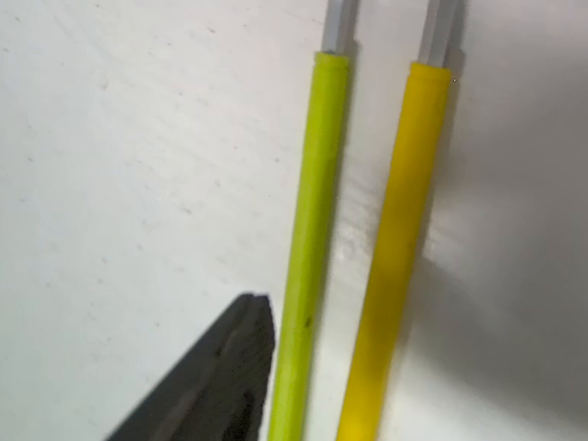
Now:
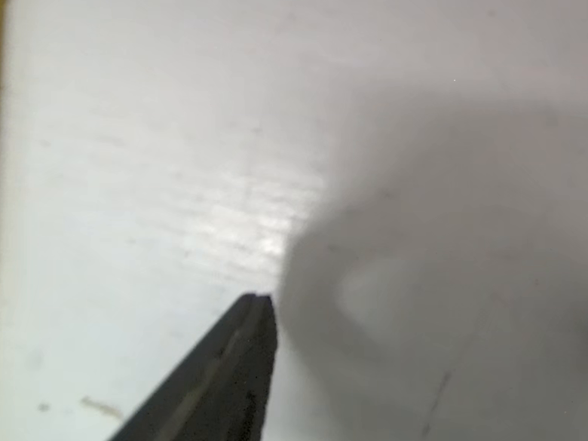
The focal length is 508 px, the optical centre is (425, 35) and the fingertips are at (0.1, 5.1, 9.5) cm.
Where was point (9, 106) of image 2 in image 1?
[424, 255]
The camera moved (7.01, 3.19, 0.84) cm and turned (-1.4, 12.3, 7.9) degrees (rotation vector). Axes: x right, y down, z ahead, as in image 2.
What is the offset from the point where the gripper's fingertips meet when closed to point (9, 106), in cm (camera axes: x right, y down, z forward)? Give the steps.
Same point in image 1: (424, 255)
Lens distortion: small
Corrected for the turn = (424, 255) rotated by (1.4, -12.3, -7.9) degrees = (344, 250)
Shift in x = 344 - 9 = 335 px
Pixels from centre = 344 - 425 = -81 px
Depth = (focal length × move right - pixels from centre × move ahead) / shift = (508 × 7.01 - (-81) × 0.84) / 335 = (3561.08 - (-68.04)) / 335 = 3629.12 / 335 = 10.8 cm
Right of the camera = (x - centre x) × depth / focal length = (9 - 425) × 10.8 / 508 = -8.8 cm
Down from the camera = (y - centre y) × depth / focal length = (106 - 35) × 10.8 / 508 = 1.5 cm
Offset = (right, down, depth) - fingertips = (-8.8, 1.5, 10.8) - (0.1, 5.1, 9.5) = (-8.9, -3.6, 1.3) cm
If I closed now, would that point be between the fingertips? no
